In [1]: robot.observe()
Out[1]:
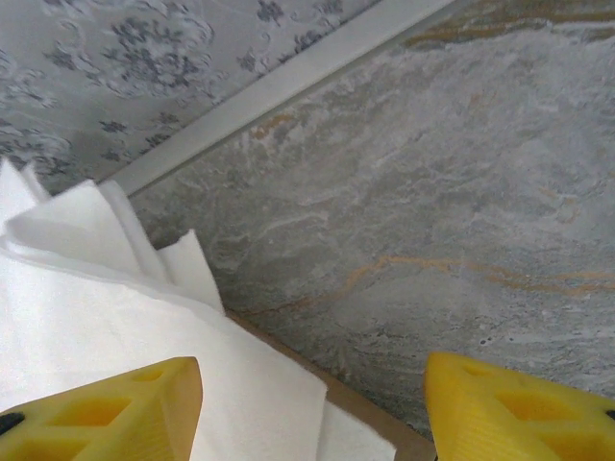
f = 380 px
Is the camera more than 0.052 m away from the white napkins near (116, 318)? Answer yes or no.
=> Yes.
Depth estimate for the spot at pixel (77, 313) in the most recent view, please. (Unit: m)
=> About 0.128 m.
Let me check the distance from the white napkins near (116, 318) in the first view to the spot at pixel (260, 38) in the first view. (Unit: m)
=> About 0.149 m.
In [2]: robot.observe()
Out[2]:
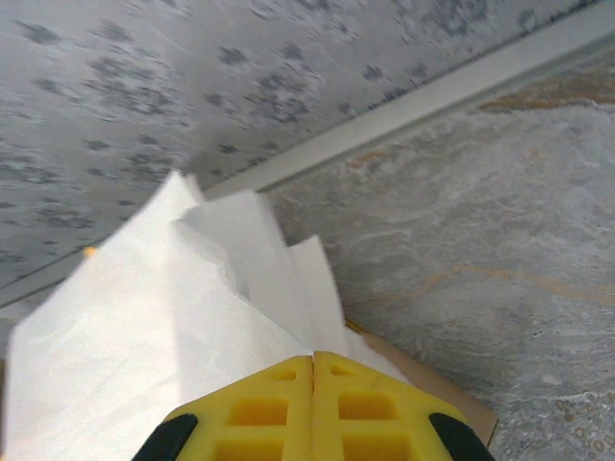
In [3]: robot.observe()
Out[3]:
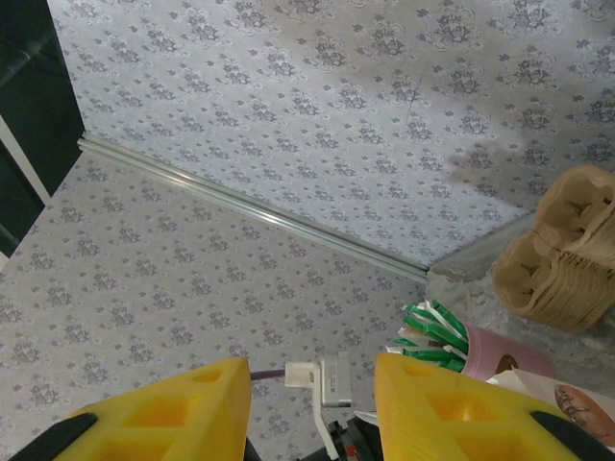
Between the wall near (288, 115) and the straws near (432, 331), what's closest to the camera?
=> The straws.
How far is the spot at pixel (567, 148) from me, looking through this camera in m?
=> About 0.606 m.
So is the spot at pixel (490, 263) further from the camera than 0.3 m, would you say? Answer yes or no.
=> Yes.
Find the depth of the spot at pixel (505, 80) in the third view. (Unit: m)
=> About 0.534 m.
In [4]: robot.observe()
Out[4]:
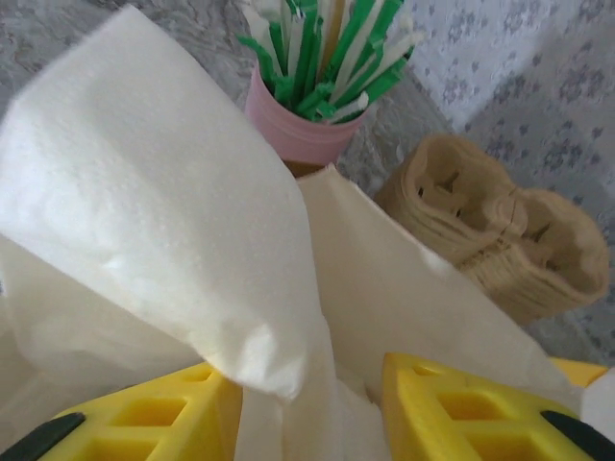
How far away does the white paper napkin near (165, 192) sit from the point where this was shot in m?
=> About 0.066 m.
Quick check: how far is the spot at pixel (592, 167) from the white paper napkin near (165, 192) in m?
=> About 0.543 m.
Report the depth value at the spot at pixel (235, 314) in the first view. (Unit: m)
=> About 0.183 m.
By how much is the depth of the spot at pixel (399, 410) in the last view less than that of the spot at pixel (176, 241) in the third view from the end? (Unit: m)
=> 0.139 m.
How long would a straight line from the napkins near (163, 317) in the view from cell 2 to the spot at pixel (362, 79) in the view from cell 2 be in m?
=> About 0.191 m.
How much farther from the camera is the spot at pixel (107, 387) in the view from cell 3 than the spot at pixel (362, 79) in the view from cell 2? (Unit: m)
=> 0.493 m.
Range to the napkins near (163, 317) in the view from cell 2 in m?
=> About 0.223 m.
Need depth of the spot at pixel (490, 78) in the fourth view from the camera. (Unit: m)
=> About 0.526 m.
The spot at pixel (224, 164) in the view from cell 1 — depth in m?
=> About 0.198 m.
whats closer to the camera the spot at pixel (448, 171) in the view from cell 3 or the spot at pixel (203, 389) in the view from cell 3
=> The spot at pixel (203, 389) in the view from cell 3.
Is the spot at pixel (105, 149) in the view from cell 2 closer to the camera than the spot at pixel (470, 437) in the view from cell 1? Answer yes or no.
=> No.
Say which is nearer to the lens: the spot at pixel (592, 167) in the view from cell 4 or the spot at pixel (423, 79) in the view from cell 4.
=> The spot at pixel (592, 167) in the view from cell 4.
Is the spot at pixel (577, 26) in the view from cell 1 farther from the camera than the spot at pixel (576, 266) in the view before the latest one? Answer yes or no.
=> No.
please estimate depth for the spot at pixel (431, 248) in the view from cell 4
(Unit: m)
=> About 0.353 m.
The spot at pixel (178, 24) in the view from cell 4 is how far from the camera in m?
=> About 0.504 m.
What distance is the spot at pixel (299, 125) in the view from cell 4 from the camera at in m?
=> About 0.295 m.
